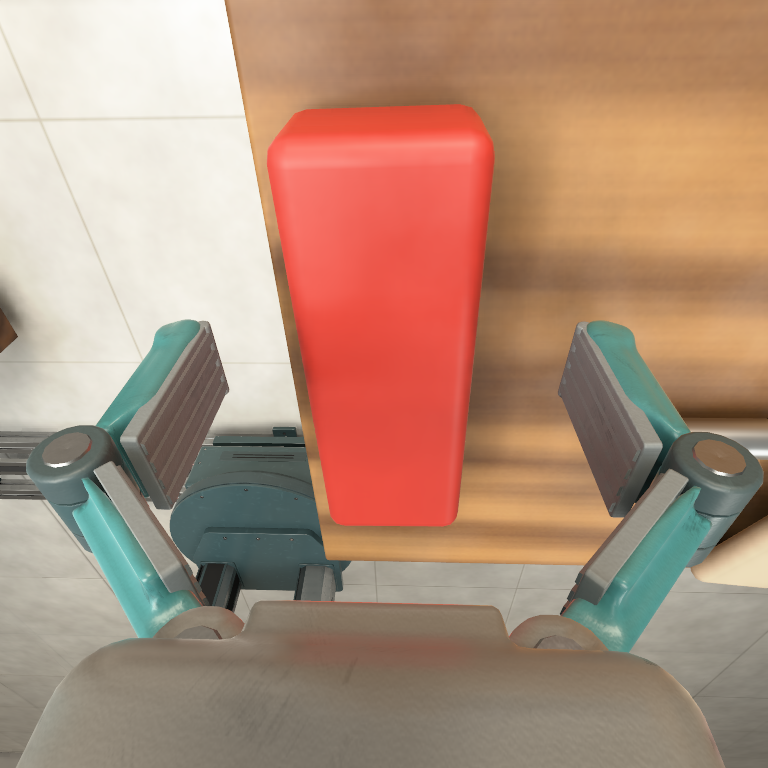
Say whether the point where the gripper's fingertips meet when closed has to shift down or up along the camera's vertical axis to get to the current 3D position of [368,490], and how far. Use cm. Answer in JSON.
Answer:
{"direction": "down", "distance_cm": 4.6}

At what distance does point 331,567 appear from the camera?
1.165m

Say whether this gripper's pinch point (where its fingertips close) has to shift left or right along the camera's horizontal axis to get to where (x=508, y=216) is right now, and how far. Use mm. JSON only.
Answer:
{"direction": "right", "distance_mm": 34}

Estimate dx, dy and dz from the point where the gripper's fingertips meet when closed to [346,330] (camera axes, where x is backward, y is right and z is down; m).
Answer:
(0.008, -0.012, -0.006)

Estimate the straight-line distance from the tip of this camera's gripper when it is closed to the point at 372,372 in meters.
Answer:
0.007

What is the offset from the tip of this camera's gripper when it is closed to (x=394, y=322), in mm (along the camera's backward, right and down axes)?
(10, 1, -8)

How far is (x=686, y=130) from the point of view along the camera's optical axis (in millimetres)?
126

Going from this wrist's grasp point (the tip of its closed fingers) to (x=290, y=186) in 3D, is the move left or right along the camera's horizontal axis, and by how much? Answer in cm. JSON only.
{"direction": "left", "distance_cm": 2.2}

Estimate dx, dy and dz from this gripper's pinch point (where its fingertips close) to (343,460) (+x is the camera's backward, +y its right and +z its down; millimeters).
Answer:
(-25, -16, 33)

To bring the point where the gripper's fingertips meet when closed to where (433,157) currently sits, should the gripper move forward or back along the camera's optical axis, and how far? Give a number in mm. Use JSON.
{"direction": "back", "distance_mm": 36}

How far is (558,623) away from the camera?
0.219 ft

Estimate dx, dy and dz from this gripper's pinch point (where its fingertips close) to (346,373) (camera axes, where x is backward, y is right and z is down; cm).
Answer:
(-0.1, -1.3, 0.5)

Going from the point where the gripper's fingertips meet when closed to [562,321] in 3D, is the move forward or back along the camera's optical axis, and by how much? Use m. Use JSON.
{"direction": "forward", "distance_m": 0.028}

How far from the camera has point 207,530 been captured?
1.100 metres

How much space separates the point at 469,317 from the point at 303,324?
4.3 cm

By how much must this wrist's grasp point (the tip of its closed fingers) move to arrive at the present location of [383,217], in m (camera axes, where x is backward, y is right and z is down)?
(0.028, -0.002, -0.029)

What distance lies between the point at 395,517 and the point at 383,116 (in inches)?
5.18

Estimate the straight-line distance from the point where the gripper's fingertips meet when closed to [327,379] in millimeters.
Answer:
20

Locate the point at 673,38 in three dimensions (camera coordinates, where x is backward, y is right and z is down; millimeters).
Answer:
(-114, 68, -81)
